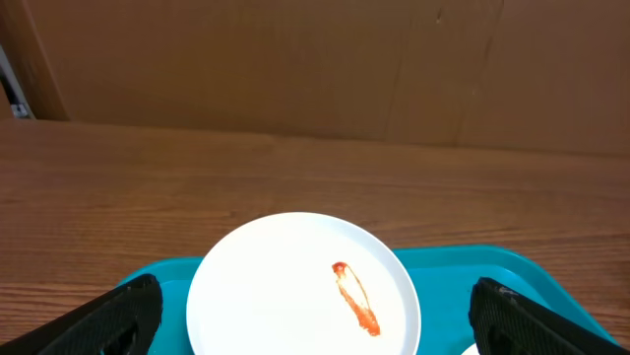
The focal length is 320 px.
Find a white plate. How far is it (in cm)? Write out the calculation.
Pixel: (268, 307)
Edge pixels: (191, 284), (411, 284)
Apparent span = 411 − 191 = 220 px
True span ≈ 18.8 cm
Depth = focal length × true span ÷ apparent span = 320 × 18.8 ÷ 220 = 27.3 cm
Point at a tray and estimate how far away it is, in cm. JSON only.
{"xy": [445, 267], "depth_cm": 34.7}
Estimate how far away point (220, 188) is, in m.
0.449
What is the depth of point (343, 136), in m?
0.632
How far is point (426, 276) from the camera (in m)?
0.334
